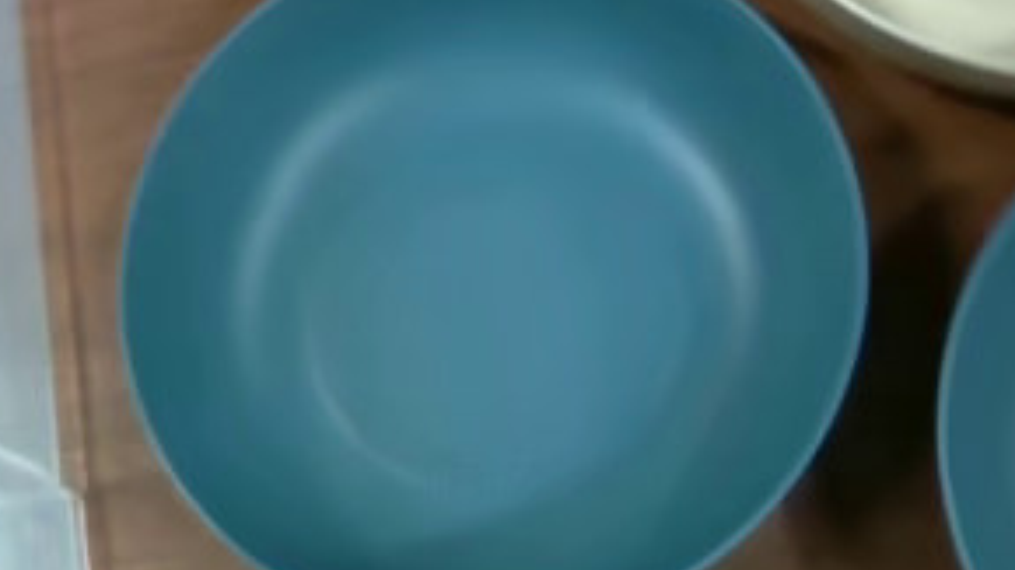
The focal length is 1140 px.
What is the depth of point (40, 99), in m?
0.393
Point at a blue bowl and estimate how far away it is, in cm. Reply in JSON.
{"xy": [498, 267], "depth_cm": 35.2}
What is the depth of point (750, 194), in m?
0.330
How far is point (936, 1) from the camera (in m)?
0.346
